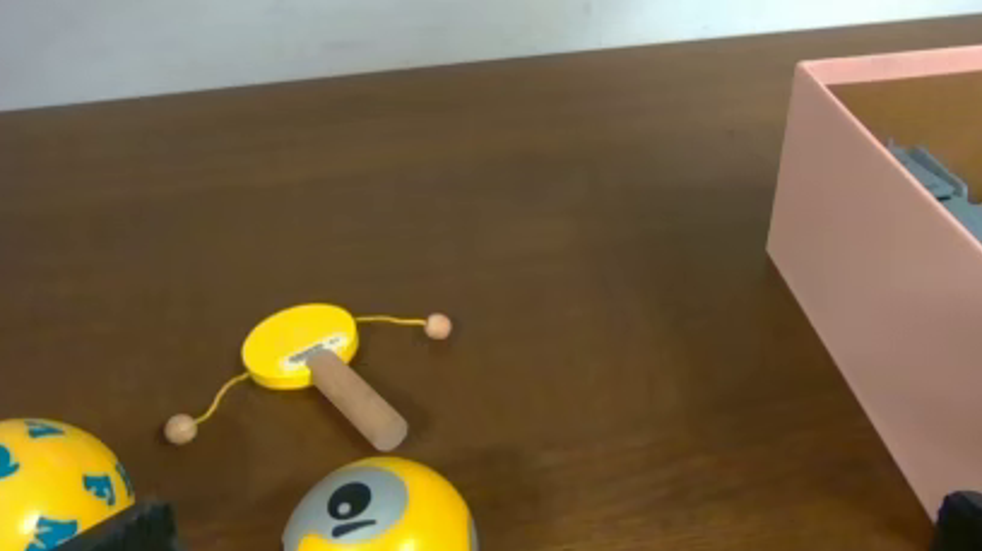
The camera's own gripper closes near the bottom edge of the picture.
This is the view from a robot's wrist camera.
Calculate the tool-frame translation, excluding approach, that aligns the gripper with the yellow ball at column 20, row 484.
15.7 cm left and 8.4 cm down
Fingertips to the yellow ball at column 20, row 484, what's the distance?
20.5 cm
